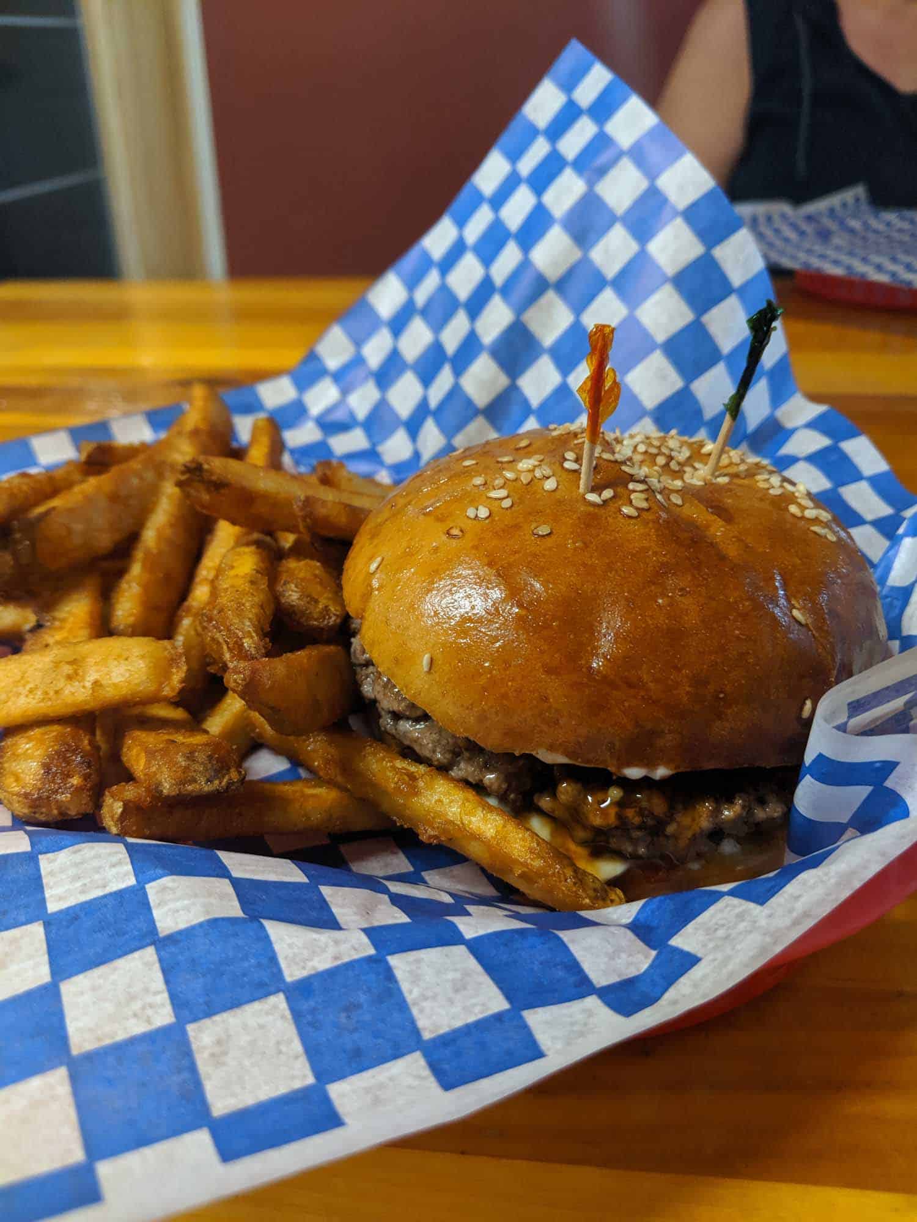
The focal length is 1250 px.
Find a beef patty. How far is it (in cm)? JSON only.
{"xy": [585, 789], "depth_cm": 25.9}
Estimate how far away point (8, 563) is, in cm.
29.4
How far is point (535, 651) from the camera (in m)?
0.250
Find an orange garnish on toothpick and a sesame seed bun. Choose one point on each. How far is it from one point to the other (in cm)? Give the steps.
Orange garnish on toothpick: at (596, 396), depth ≈ 25.2 cm
Sesame seed bun: at (615, 603), depth ≈ 25.2 cm
Offset across the image ≈ 4.2 cm
Depth offset = 25.2 − 25.2 = 0.0 cm
Total distance = √(offset across the image² + depth offset²) = √(4.2² + 0.0²) = 4.2 cm
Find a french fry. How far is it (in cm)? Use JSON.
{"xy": [446, 815], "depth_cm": 25.5}
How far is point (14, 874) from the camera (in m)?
0.234
